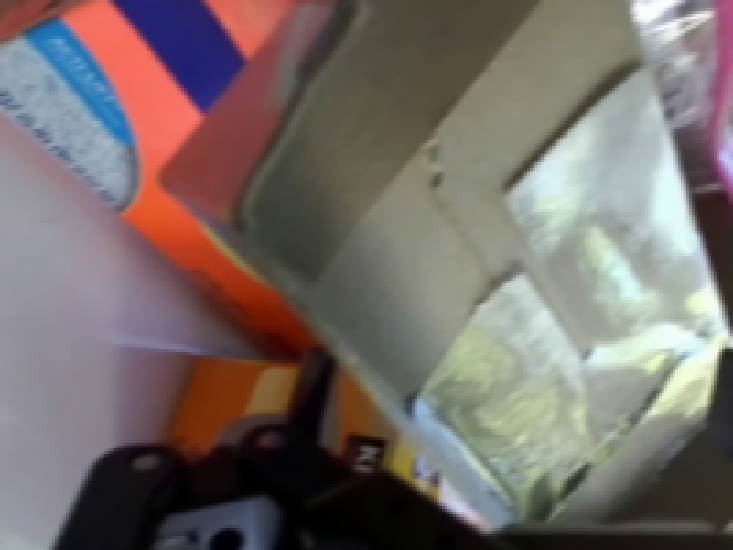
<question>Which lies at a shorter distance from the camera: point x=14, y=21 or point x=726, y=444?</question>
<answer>point x=726, y=444</answer>
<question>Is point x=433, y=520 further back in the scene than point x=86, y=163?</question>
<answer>no</answer>
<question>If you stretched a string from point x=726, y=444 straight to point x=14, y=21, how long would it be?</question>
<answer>0.255 meters</answer>
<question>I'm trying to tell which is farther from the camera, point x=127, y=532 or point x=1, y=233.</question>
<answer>point x=1, y=233</answer>
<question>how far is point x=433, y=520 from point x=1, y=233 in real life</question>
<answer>0.234 meters</answer>
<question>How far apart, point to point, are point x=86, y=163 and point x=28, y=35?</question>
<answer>0.059 meters</answer>
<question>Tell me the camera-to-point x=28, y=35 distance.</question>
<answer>0.223 meters</answer>
